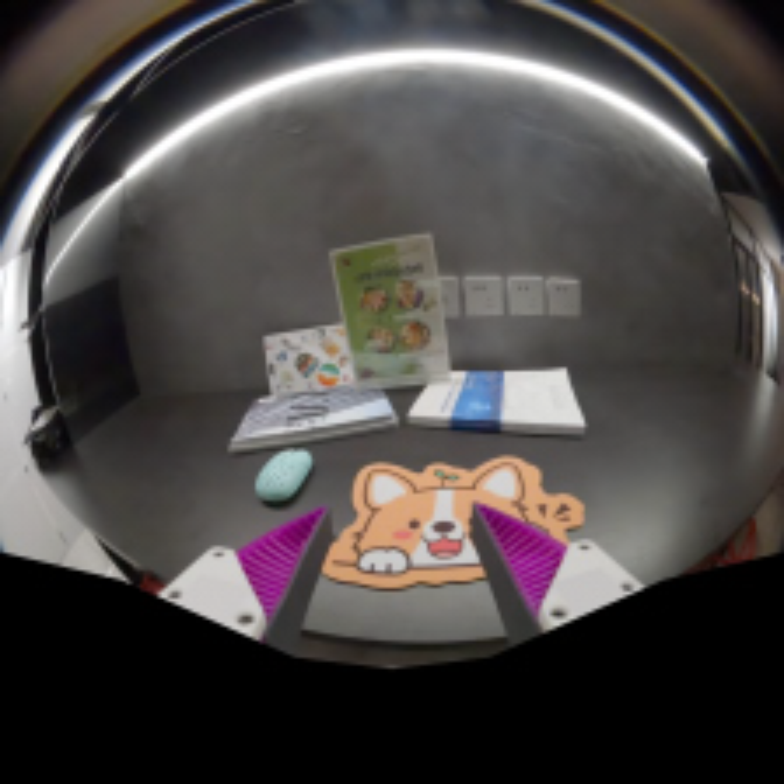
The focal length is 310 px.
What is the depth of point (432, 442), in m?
0.462
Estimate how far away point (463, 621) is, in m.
0.188
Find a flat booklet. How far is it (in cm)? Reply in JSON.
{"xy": [309, 421], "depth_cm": 53.8}
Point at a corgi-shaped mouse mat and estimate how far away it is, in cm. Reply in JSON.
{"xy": [418, 512], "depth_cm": 32.0}
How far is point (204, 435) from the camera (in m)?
0.554
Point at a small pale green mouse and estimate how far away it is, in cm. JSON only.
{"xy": [285, 474], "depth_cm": 36.8}
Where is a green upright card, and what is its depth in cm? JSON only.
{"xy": [390, 313], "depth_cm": 61.6}
